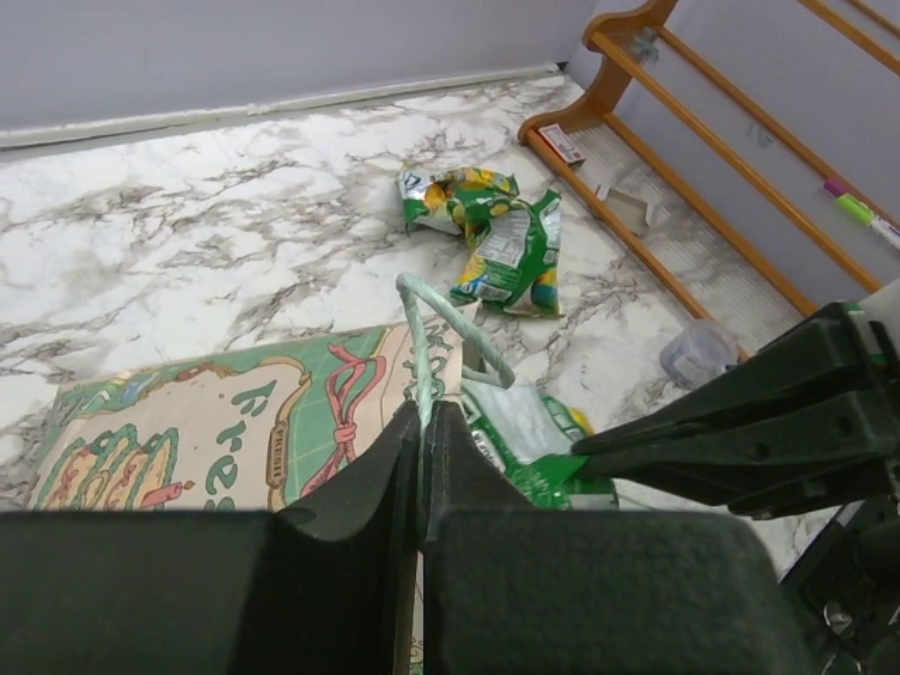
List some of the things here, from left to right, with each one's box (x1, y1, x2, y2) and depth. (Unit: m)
1. green snack bag: [399, 167, 519, 235], 0.558 m
2. green snack bag: [450, 190, 561, 316], 0.531 m
3. wooden rack: [519, 0, 900, 318], 0.664 m
4. small white box: [537, 124, 586, 166], 0.746 m

